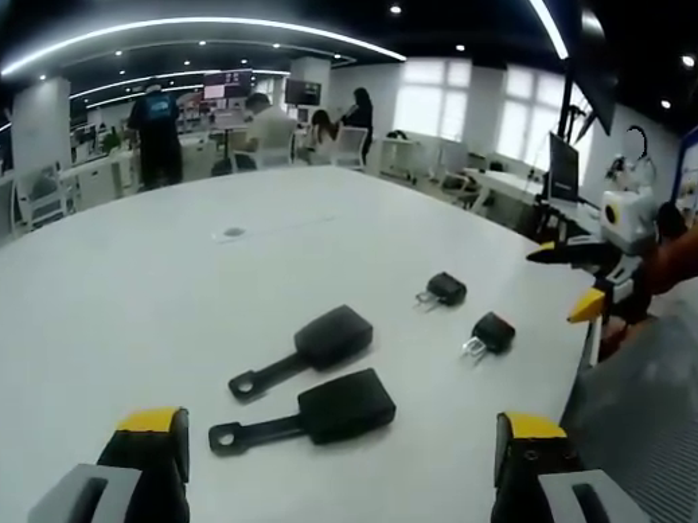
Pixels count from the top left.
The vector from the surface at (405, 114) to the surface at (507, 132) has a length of 81.6 in.
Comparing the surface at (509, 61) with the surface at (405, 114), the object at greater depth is the surface at (405, 114).
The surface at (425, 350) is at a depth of 12.3 in.
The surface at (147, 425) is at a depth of 2.6 in.
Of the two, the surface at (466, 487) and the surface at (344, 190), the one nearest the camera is the surface at (466, 487).
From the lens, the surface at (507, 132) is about 157.8 in away.
